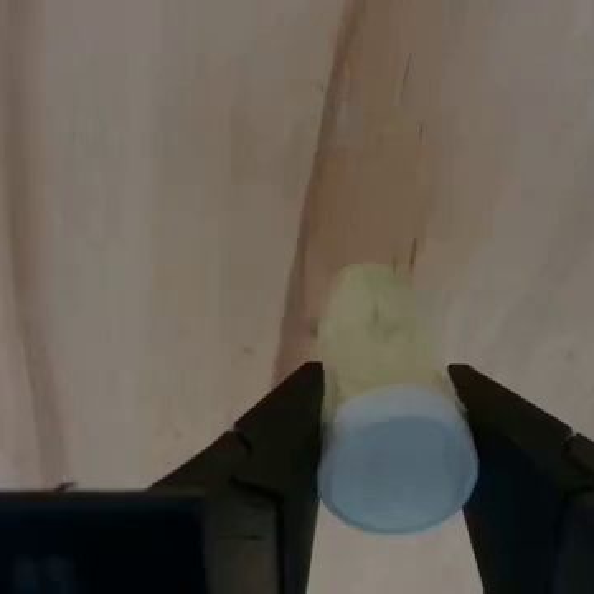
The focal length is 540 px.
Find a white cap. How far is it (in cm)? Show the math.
Position in the image: (400, 464)
Endpoints: (322, 459), (477, 459)
Span in the image = 477 - 322 = 155 px
True span: about 2.3 cm
Distance = focal length * true span / span in the image = 540 * 2.3 / 155 = 8.0 cm
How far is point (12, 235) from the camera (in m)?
0.149
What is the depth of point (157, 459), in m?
0.185
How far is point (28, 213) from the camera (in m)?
0.146
